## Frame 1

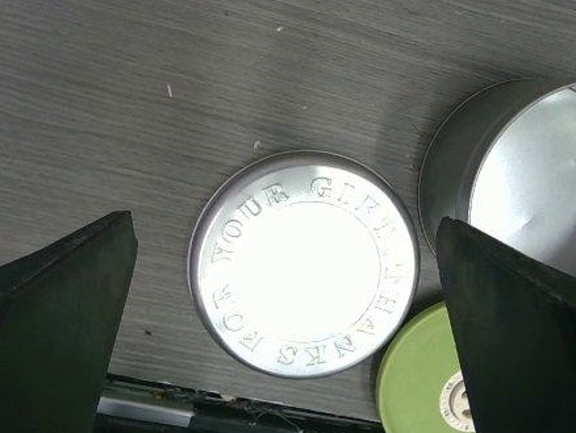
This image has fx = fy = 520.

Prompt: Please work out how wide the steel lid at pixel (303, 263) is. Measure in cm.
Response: 12.9 cm.

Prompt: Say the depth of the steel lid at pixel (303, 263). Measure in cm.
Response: 28.8 cm.

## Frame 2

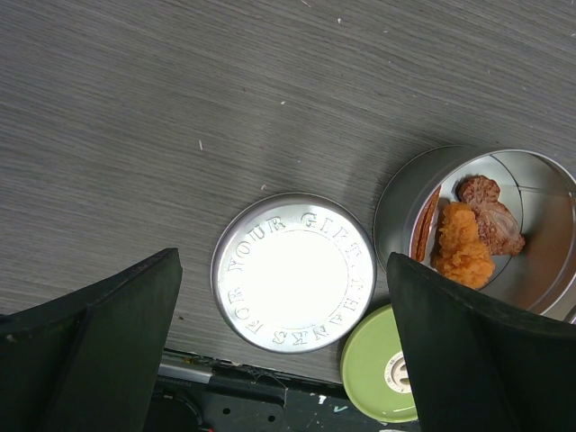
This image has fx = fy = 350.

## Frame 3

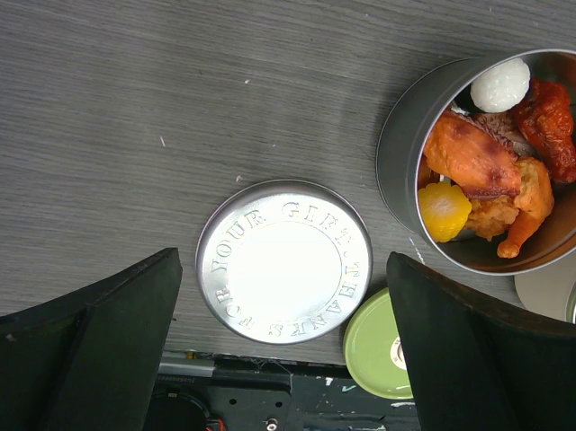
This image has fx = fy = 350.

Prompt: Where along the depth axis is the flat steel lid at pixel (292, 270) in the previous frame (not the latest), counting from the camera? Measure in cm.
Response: 27.4 cm.

